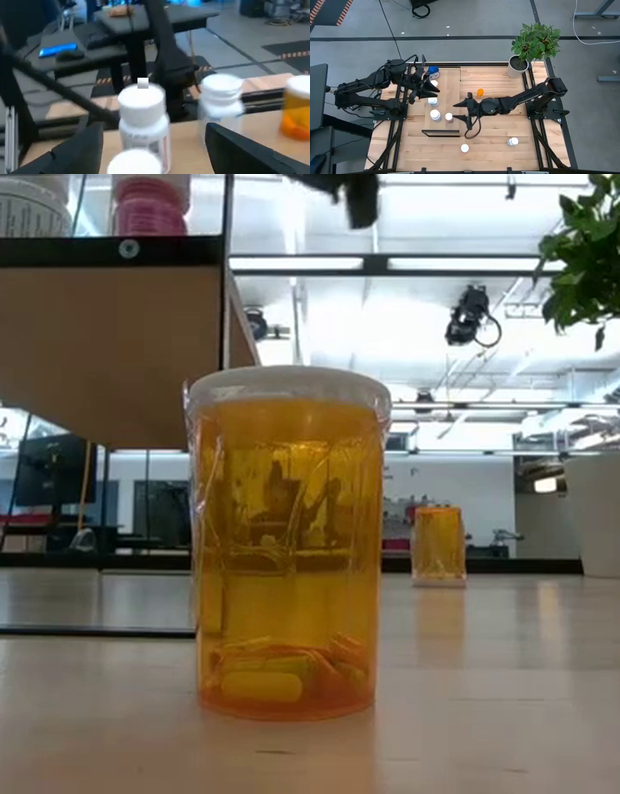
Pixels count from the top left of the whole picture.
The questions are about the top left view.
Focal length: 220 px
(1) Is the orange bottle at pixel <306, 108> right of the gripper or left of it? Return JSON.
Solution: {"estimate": "right"}
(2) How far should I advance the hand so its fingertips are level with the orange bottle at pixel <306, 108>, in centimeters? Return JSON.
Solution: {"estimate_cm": 12.1}
